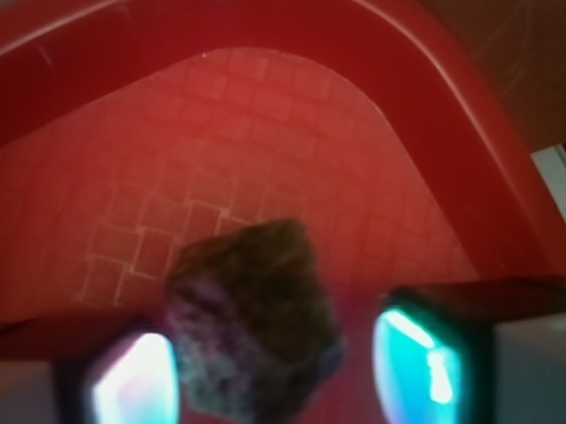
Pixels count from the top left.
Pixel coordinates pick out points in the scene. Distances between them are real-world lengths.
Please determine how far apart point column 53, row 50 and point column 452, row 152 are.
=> approximately 9.1 centimetres
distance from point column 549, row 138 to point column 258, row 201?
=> approximately 6.6 centimetres
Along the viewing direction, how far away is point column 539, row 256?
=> approximately 7.2 centimetres
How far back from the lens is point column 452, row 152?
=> approximately 7.9 centimetres
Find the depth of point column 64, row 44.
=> approximately 6.3 centimetres
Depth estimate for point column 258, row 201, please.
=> approximately 7.8 centimetres
